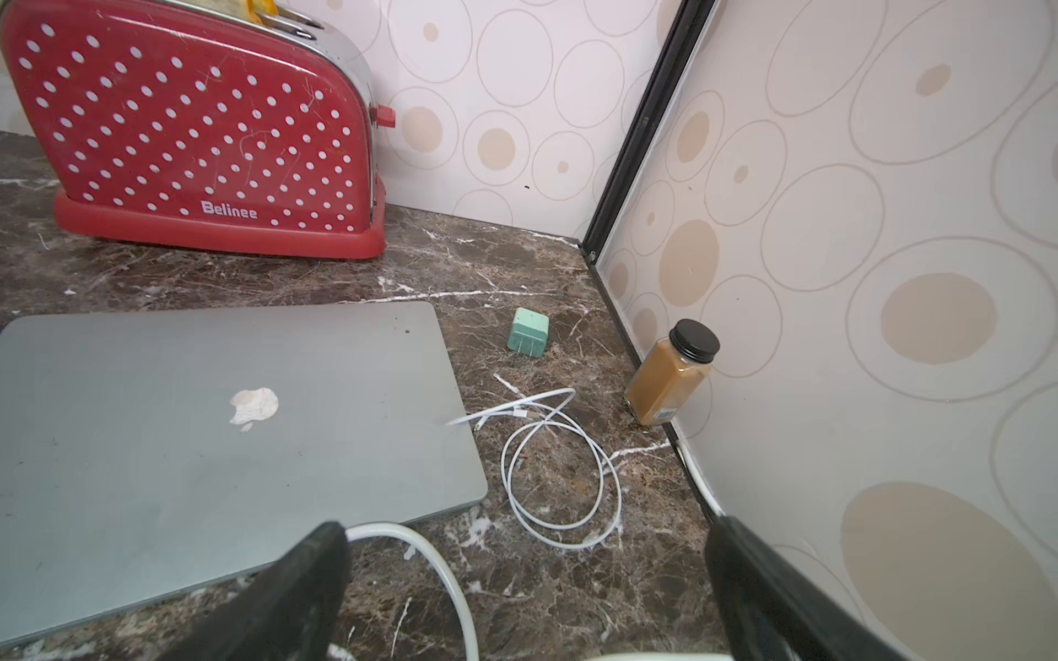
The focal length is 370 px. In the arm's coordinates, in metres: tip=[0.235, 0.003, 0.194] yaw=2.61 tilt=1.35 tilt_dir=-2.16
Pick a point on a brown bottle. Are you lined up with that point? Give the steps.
Brown bottle: at (673, 374)
Going straight down, the gripper lands: below the image
Offset right in the image ≈ 0.167 m
Offset up in the image ≈ 0.198 m
Image right, in the arm's axes = (cos(yaw), sin(yaw)) = (cos(2.61), sin(2.61)) = (-0.862, 0.507)
Image up, in the arm's axes = (-sin(yaw), cos(yaw)) = (-0.507, -0.862)
Move = offset right × image right + offset up × image up = 0.167 × (-0.862, 0.507) + 0.198 × (-0.507, -0.862) = (-0.244, -0.086) m
Goal = tip + move = (0.235, 0.003) + (-0.244, -0.086) = (-0.009, -0.083) m
Length of the move = √((-0.244)² + (-0.086)²) = 0.259 m
Lined up (within 0.02 m)? 0.259 ≥ 0.02, so no
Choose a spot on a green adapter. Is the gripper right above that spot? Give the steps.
Green adapter: at (529, 333)
Going straight down, the gripper lands: below the image
Offset right in the image ≈ 0.042 m
Offset up in the image ≈ 0.264 m
Image right, in the arm's axes = (cos(yaw), sin(yaw)) = (cos(2.61), sin(2.61)) = (-0.862, 0.507)
Image up, in the arm's axes = (-sin(yaw), cos(yaw)) = (-0.507, -0.862)
Move = offset right × image right + offset up × image up = 0.042 × (-0.862, 0.507) + 0.264 × (-0.507, -0.862) = (-0.170, -0.206) m
Goal = tip + move = (0.235, 0.003) + (-0.170, -0.206) = (0.065, -0.203) m
Length of the move = √((-0.170)² + (-0.206)²) = 0.267 m
Lined up (within 0.02 m)? 0.267 ≥ 0.02, so no
